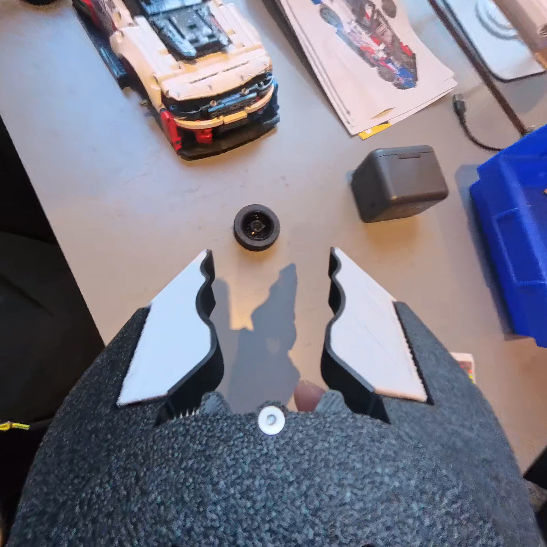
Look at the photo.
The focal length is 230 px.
Please tell me the depth of the surface at <26, 395> as seen from the camera. A rough figure will do. Approx. 9 in
Along the viewing direction, how far away is the surface at <40, 207>? A rough figure will do. Approx. 14 in
How much distance separates the camera from the surface at <344, 469>? A rough figure will do. Approx. 2 in
